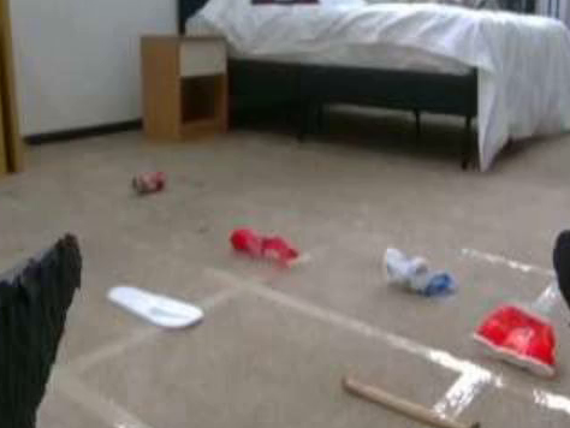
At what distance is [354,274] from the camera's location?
1.569m

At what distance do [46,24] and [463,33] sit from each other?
2.136 metres

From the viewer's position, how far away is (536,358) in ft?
3.724

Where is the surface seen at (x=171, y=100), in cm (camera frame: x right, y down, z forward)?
(-63.1, -47.4, 327.2)

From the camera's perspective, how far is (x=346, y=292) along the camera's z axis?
57.88 inches

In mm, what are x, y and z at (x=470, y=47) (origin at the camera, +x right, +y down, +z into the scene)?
(846, -566, 2697)

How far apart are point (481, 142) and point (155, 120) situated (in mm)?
1784

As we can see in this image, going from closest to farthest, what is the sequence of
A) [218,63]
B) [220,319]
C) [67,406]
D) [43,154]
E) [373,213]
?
[67,406] < [220,319] < [373,213] < [43,154] < [218,63]

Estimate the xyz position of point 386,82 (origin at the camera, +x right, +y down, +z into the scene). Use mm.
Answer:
(519, -500, 3008)

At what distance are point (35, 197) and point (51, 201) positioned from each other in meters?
0.109

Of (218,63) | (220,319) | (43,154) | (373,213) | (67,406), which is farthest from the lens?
(218,63)

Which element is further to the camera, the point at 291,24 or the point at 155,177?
the point at 291,24

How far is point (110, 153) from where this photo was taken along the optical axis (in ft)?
9.899

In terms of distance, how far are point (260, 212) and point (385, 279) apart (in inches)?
25.41

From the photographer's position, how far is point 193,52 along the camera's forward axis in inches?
129.21

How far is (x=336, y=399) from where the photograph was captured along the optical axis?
1.044 m

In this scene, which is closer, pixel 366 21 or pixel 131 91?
pixel 366 21

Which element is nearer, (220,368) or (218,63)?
(220,368)

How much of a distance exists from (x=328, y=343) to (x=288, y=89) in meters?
2.288

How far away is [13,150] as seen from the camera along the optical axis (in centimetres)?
258.2

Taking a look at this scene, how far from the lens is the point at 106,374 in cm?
110.5

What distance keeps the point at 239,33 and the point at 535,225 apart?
207.6cm

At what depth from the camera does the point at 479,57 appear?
2.676m
